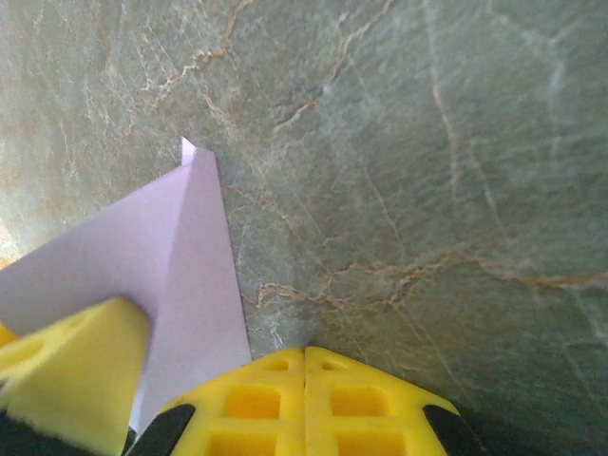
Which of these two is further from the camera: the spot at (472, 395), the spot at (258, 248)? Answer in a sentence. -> The spot at (258, 248) is more distant.
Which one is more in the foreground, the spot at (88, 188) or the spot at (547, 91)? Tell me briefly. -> Looks like the spot at (547, 91).
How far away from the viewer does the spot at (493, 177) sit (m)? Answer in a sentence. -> The depth is 0.045 metres.
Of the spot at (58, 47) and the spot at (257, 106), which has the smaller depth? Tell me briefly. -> Going with the spot at (257, 106).
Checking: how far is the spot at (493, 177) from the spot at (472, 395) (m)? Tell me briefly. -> 0.038 metres or so.
